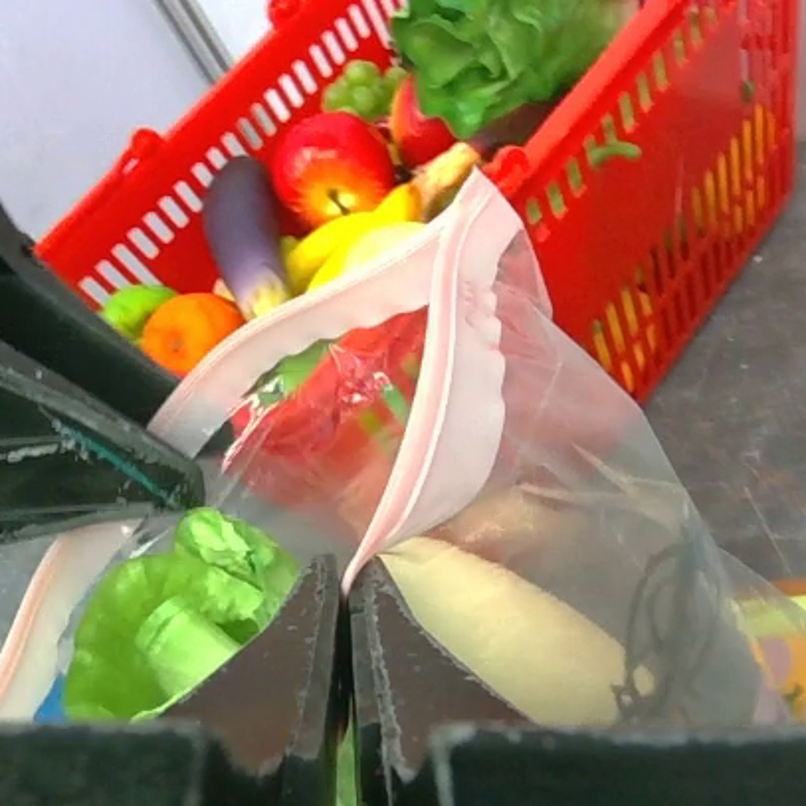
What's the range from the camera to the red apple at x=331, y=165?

53 cm.

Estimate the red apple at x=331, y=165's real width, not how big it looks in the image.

8 cm.

